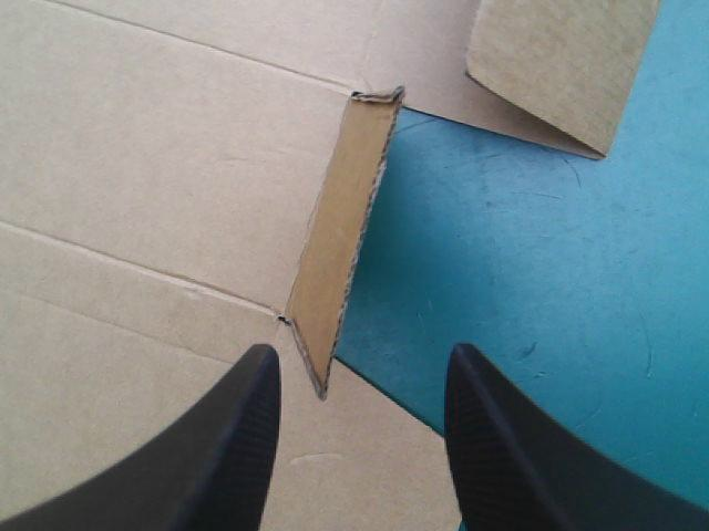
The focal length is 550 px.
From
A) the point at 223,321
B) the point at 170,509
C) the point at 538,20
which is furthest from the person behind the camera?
the point at 223,321

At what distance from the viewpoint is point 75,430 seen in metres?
0.250

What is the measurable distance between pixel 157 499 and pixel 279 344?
17.2 cm

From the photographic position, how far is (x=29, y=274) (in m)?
0.247

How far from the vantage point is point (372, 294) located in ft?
0.754

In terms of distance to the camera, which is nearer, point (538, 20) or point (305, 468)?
point (538, 20)

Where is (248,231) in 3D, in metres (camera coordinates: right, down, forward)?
(-0.045, -0.004, 0.234)

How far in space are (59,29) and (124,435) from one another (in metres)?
0.181

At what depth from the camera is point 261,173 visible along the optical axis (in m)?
0.232

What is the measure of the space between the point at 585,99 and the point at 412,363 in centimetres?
12.1

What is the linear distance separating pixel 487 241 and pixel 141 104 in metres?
0.158

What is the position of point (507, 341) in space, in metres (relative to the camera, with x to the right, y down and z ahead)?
(0.063, 0.042, 0.225)

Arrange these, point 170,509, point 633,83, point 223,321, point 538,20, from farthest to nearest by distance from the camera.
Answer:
1. point 223,321
2. point 633,83
3. point 538,20
4. point 170,509

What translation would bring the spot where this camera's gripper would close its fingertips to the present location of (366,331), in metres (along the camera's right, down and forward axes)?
(0.004, 0.007, 0.109)

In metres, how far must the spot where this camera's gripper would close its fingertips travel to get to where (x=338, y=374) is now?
0.114

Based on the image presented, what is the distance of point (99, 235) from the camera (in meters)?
0.242

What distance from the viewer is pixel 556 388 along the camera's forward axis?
0.735ft

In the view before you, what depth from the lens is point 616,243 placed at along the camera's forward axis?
0.217 metres

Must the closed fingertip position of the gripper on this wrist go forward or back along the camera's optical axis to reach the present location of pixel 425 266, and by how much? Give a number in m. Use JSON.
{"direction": "forward", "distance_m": 0.104}

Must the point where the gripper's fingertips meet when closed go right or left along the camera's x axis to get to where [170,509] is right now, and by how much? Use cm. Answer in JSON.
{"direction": "left", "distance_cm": 2.2}

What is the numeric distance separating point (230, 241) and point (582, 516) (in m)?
0.193

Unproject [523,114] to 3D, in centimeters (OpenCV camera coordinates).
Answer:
(6.7, -5.0, 21.7)

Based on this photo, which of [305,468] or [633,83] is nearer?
[633,83]

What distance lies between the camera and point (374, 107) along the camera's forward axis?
17.4cm

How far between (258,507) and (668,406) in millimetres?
185

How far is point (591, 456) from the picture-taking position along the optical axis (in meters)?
0.077

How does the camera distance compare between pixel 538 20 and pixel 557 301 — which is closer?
pixel 538 20
